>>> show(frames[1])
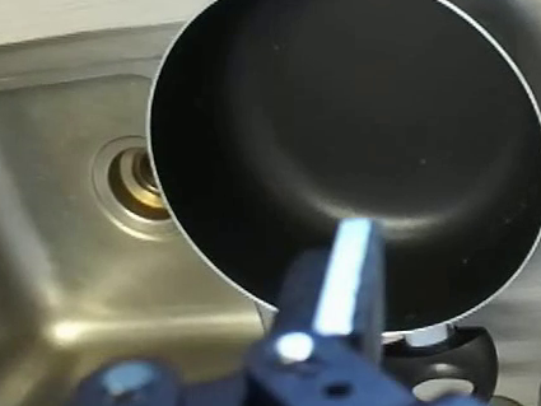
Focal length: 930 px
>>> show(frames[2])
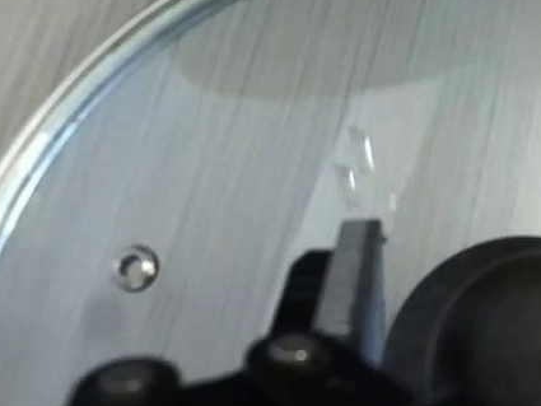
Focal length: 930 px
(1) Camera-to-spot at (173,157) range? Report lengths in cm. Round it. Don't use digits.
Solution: twenty-four centimetres
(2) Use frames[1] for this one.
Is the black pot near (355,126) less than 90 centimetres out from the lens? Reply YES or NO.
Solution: YES
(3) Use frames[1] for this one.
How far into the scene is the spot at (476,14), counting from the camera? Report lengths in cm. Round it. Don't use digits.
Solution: fifty-one centimetres
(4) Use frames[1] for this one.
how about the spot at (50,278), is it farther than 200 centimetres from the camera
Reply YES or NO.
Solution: NO
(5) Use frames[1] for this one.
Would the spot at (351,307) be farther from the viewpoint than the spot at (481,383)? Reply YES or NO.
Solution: NO
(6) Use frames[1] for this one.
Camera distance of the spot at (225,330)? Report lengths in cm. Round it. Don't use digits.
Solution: one hundred centimetres
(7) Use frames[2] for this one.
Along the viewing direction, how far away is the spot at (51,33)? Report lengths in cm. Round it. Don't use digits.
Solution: twenty-five centimetres
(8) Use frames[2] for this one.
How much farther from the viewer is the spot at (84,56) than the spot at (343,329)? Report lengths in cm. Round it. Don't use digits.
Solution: twelve centimetres
